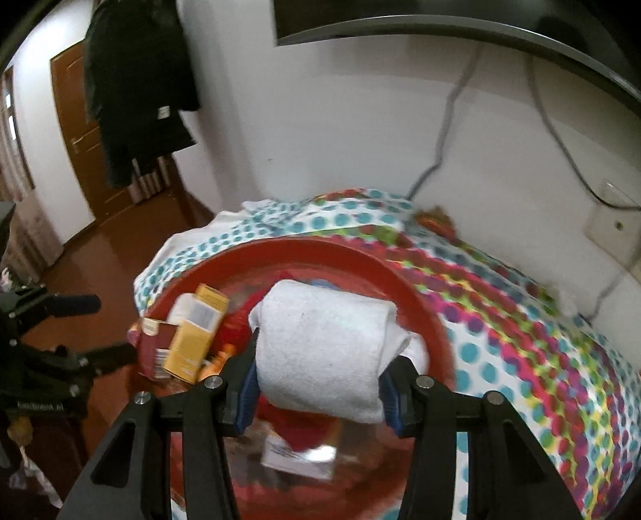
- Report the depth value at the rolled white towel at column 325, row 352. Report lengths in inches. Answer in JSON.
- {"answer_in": 3.4}
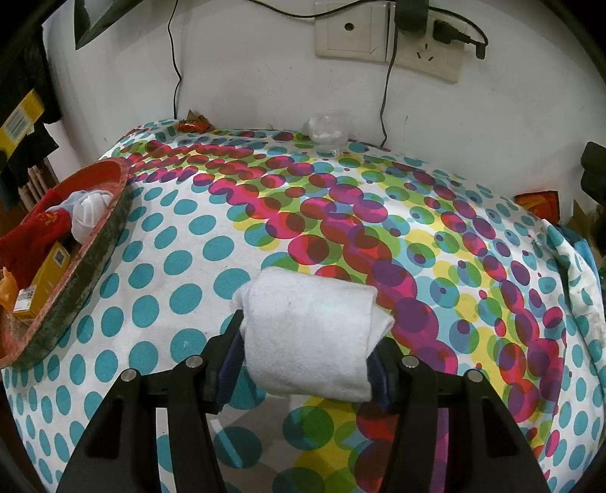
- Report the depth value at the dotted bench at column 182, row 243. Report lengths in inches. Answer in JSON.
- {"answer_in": 6.6}
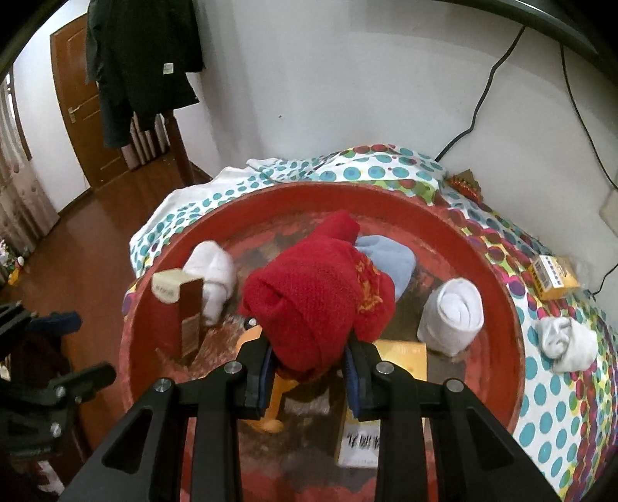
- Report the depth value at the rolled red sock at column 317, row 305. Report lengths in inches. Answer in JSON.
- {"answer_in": 3.4}
